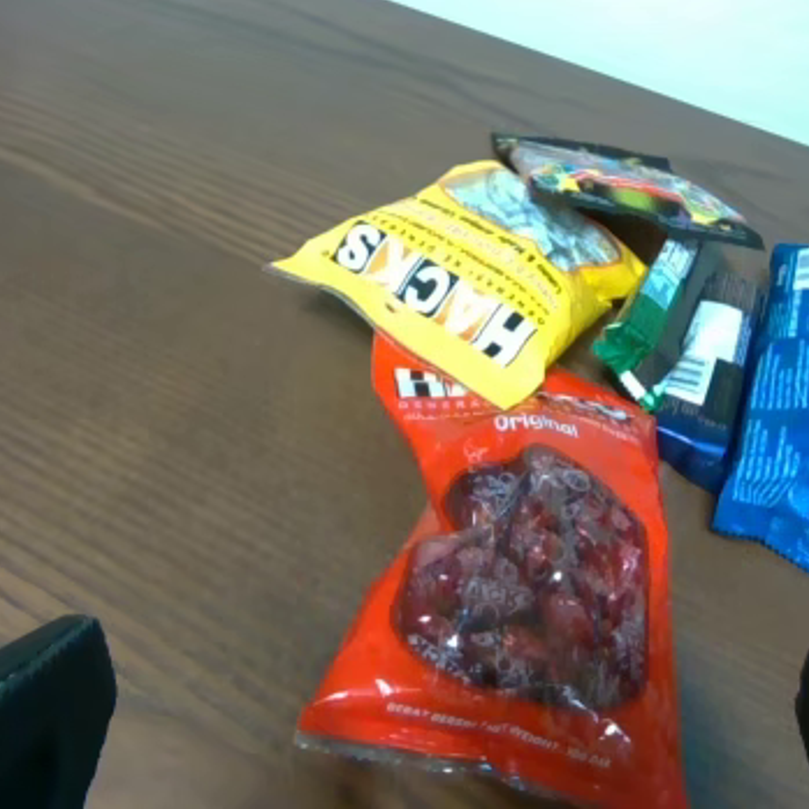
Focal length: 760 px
Q1. Should a stitched panorama frame go on the left or right edge to reveal more space on the side of the gripper opposite the blue-edged packet seen at [793, 494]?
A1. left

Q2. If this photo were mirrored horizontally, on which side of the gripper would the blue-edged packet seen at [793, 494] appear, left or right?
A2. left

